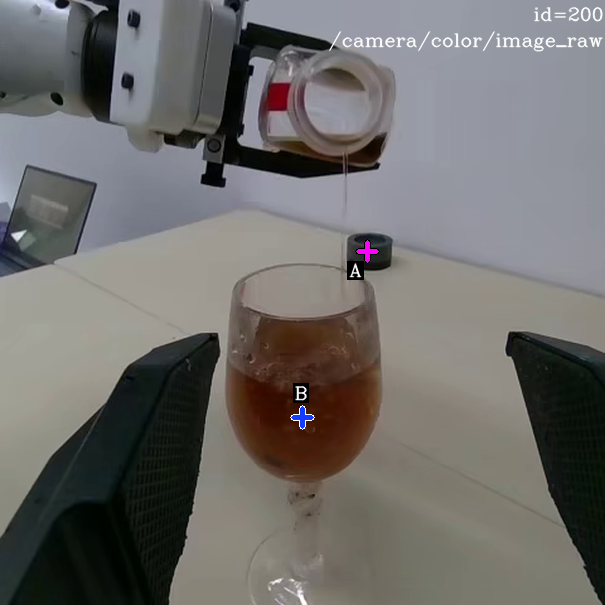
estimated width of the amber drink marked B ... 7.0 cm
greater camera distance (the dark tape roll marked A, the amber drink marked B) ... the dark tape roll
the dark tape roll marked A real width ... 6.6 cm
